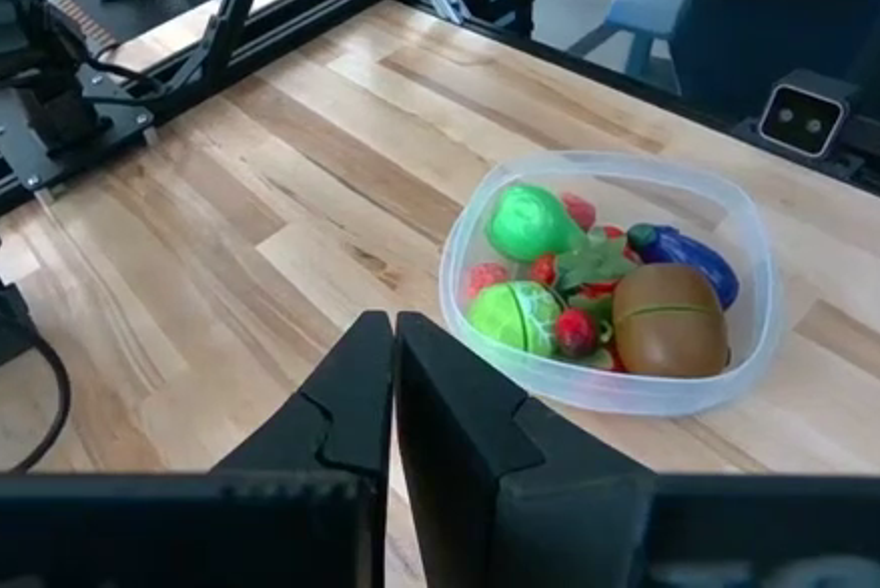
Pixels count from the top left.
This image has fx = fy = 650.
How far to the left or right of where the gripper is pointing is the red strawberry seen at x=572, y=328, in cm? Round it. Tell me briefly.
I'd say 11 cm to the right.
Range to the red strawberry seen at x=572, y=328, in cm? Round it. Tell me briefly.
It's 34 cm away.
